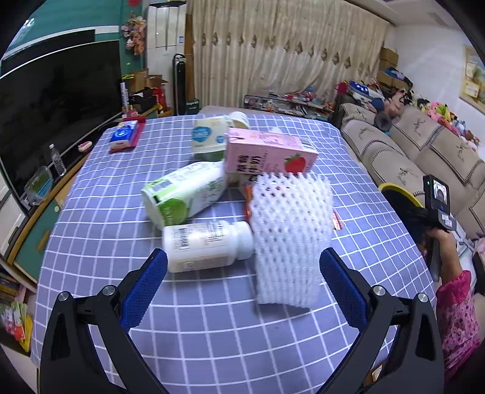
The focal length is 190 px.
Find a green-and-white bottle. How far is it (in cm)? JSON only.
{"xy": [185, 192], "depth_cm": 19.7}
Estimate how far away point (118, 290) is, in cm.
6.2
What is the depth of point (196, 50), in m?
1.995
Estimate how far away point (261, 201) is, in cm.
18.0
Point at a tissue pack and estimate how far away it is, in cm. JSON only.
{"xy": [124, 135], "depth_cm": 33.8}
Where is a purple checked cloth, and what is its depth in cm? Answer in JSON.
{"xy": [212, 318], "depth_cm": 14.7}
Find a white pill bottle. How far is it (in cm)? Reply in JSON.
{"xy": [206, 244], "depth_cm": 16.0}
